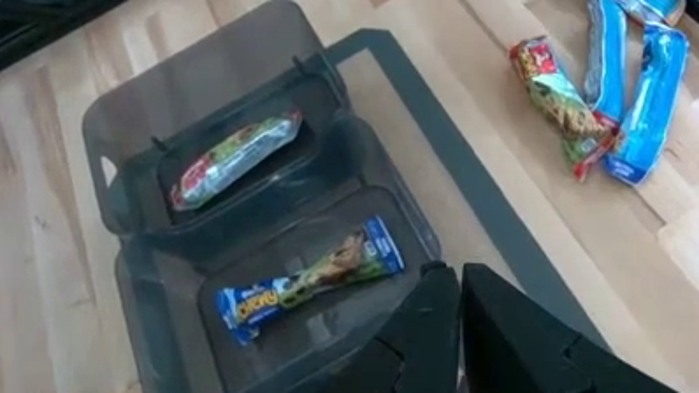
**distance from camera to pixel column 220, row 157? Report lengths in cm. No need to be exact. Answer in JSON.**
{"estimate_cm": 48}

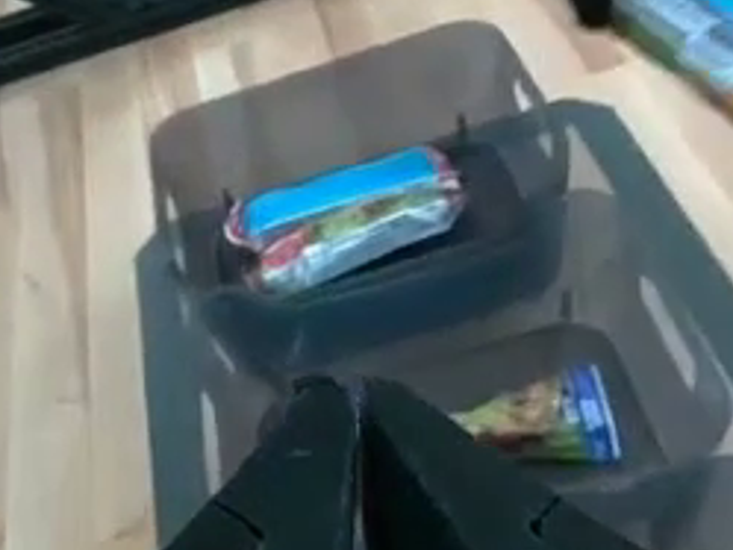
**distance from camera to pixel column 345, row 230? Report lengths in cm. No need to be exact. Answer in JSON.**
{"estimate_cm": 51}

